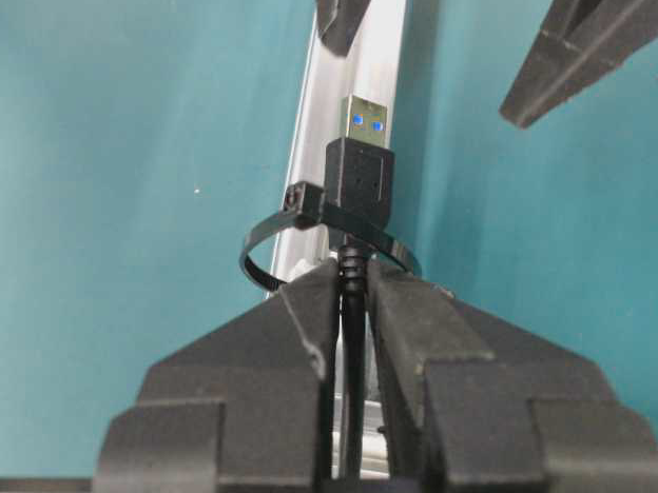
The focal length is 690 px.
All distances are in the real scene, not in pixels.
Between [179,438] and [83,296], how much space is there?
0.158 meters

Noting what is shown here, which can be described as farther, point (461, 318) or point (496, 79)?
point (496, 79)

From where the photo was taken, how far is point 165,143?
0.238 meters

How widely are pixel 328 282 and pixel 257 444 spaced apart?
2.44 inches

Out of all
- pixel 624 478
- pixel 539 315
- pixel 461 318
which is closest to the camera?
pixel 624 478

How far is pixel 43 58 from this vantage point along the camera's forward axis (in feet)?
0.791

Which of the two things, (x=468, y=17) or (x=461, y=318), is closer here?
(x=461, y=318)

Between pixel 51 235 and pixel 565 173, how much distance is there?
0.616ft

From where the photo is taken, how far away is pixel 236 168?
9.42 inches

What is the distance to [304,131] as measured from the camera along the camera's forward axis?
221mm

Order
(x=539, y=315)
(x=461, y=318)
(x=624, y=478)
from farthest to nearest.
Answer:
(x=539, y=315) → (x=461, y=318) → (x=624, y=478)

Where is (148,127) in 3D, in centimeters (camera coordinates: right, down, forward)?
(-6.3, -4.1, 23.9)

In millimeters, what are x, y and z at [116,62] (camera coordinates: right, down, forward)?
(-76, -66, 246)

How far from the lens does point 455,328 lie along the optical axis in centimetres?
9.7

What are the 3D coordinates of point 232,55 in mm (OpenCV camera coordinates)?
(-36, -71, 255)

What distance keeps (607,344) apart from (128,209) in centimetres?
17.3

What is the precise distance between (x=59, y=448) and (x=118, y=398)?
21 mm

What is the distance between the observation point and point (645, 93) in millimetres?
286

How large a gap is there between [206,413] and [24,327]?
0.158 metres

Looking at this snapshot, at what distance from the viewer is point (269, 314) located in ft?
0.348

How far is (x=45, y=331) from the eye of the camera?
0.209m

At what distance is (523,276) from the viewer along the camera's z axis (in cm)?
24.6

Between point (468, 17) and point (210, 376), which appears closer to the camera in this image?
point (210, 376)
